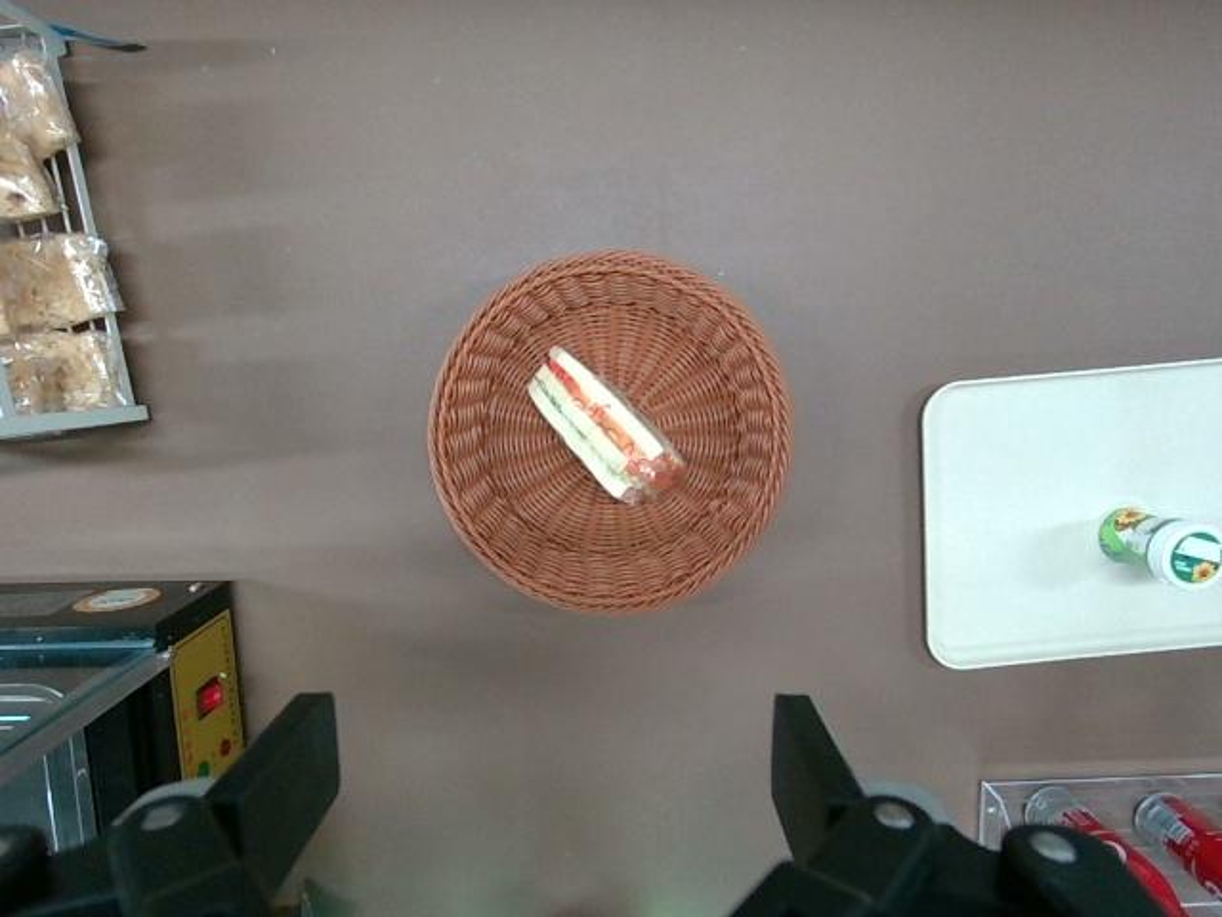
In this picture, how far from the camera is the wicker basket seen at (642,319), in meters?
about 0.595 meters
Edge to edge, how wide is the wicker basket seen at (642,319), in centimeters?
about 27.1 centimeters
